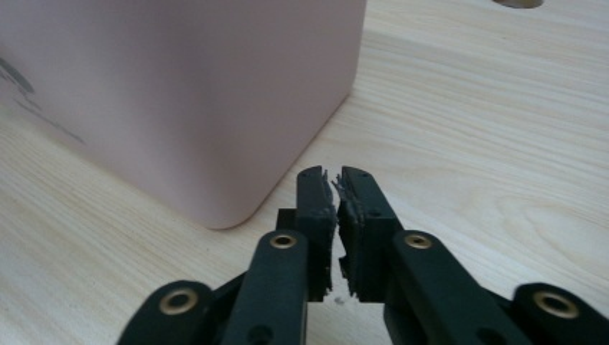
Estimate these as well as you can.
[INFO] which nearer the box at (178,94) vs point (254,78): box at (178,94)
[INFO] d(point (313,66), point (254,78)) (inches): 1.7
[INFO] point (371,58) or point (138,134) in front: point (138,134)
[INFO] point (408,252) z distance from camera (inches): 2.6
